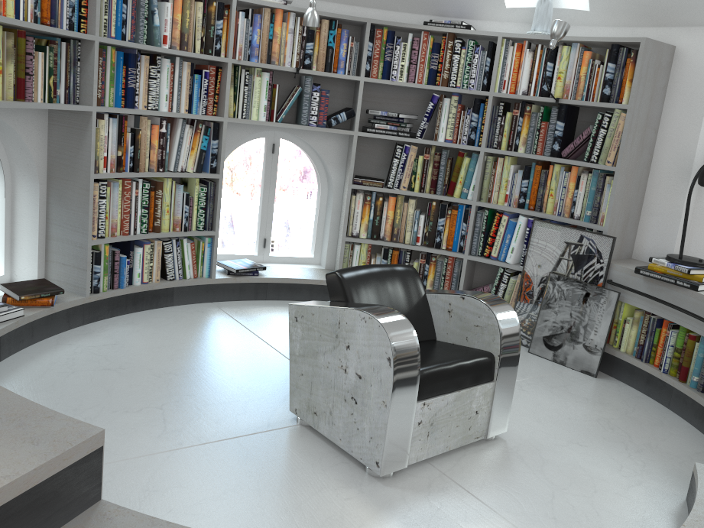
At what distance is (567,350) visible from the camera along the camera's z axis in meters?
4.32

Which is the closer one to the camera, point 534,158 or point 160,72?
point 160,72

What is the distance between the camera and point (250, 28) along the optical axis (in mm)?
4455

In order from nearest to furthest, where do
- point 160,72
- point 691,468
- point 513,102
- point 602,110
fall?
1. point 691,468
2. point 160,72
3. point 602,110
4. point 513,102

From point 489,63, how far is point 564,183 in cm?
97

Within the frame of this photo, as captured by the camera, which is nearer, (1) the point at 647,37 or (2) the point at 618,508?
(2) the point at 618,508

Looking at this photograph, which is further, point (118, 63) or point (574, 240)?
point (574, 240)

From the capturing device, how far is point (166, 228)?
174 inches

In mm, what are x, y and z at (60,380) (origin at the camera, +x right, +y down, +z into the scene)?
(-1408, 564, 3293)

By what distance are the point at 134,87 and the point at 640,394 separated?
353cm

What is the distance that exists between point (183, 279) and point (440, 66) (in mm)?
2313

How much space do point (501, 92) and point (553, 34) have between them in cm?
58

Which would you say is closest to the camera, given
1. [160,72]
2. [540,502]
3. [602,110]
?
[540,502]

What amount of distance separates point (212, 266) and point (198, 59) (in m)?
1.39

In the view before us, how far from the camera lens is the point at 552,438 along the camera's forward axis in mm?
3291

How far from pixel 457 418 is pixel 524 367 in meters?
1.41

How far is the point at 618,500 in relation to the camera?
9.19 ft

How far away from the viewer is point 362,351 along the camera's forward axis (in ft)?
9.01

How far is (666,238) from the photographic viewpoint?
4.27 meters

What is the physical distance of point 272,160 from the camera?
203 inches

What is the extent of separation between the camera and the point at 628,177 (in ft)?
13.8

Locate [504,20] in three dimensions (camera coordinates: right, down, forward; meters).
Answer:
(1.09, -1.74, 4.81)

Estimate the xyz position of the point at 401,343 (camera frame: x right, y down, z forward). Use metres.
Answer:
(0.19, 0.31, 2.65)
